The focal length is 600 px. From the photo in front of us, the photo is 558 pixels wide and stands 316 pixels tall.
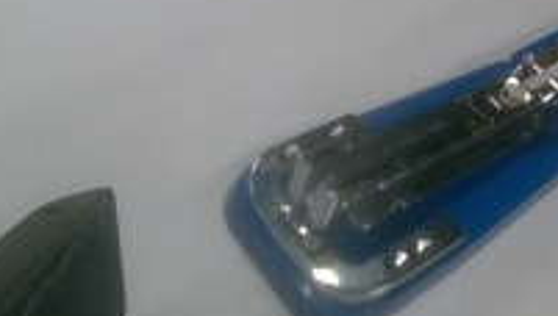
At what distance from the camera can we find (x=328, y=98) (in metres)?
0.217

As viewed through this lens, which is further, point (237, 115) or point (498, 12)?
point (498, 12)

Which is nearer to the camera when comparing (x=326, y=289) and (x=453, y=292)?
(x=326, y=289)

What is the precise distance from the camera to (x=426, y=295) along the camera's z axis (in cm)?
17.5

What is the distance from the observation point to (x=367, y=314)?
6.28 inches

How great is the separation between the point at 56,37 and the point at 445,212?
0.469 ft

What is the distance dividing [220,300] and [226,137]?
0.058 m

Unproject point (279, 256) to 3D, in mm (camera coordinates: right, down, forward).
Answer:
(0, 27, 162)

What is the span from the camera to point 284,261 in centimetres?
16.2

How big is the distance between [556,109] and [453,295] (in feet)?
0.240

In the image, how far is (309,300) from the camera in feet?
0.519

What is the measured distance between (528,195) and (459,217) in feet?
0.106

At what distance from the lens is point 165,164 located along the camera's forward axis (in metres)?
0.188

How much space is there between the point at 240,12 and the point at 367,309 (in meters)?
0.131

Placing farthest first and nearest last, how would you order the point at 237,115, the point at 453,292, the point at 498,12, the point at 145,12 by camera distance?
the point at 498,12, the point at 145,12, the point at 237,115, the point at 453,292

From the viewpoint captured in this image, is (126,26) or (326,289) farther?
(126,26)

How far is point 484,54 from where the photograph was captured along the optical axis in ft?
0.822

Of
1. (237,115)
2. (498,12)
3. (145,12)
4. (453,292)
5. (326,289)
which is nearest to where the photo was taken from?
(326,289)

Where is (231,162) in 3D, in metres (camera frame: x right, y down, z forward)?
(-0.015, 0.001, 0.192)

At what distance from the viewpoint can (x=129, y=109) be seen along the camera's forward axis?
7.81 inches

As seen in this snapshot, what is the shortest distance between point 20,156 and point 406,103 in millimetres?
124

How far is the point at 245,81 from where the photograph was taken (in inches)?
8.47

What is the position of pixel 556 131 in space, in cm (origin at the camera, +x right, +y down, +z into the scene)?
(9.7, -0.9, 20.6)
